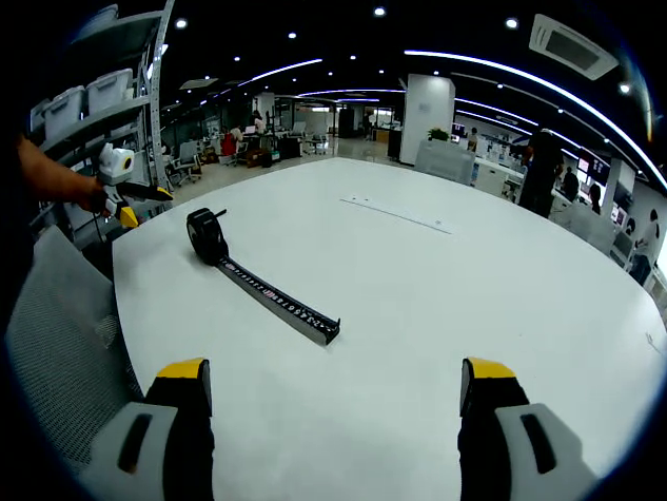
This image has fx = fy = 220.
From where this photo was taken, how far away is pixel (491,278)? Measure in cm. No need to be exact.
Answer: 32 cm
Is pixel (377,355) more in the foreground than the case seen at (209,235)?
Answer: Yes
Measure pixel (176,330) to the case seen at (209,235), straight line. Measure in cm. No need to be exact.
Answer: 16 cm
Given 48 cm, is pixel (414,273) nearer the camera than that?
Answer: Yes
